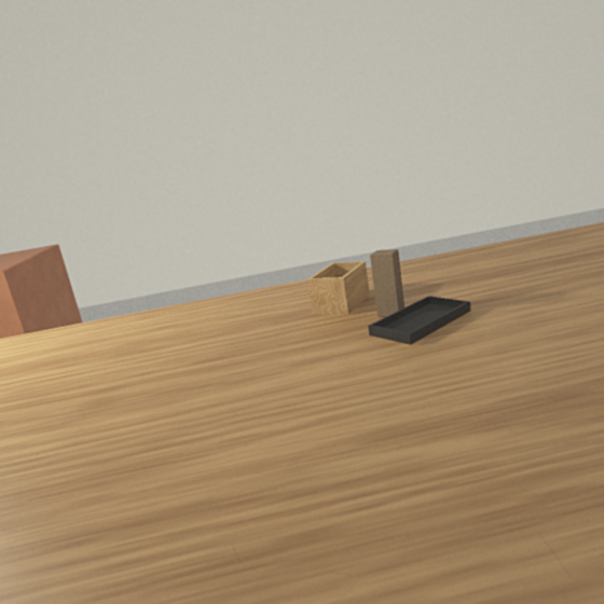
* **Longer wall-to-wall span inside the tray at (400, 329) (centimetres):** 9.8
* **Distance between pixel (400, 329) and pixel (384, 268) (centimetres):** 7.4
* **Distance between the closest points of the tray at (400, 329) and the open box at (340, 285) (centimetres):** 6.9
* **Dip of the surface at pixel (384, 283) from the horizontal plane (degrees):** 90
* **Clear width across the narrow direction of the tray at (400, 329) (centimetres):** 4.8
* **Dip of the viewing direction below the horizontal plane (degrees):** 17
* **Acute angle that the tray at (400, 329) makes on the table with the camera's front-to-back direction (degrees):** 52
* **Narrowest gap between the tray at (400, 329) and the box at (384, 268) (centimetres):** 0.5
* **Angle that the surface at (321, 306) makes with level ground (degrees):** 90
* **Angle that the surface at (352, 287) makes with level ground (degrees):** 90
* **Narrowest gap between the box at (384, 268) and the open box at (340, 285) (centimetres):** 4.0
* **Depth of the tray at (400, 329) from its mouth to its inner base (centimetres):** 0.8
